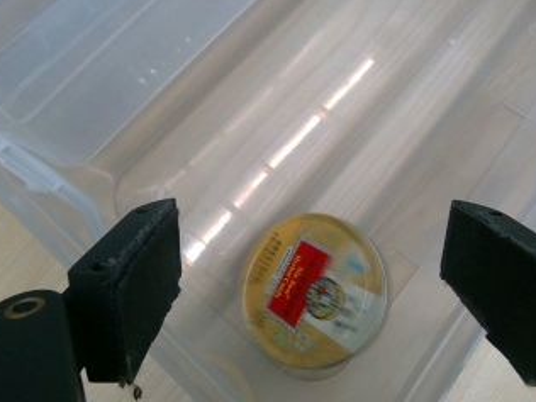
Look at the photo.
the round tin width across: 71 mm
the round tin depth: 184 mm
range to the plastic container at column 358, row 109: 241 mm
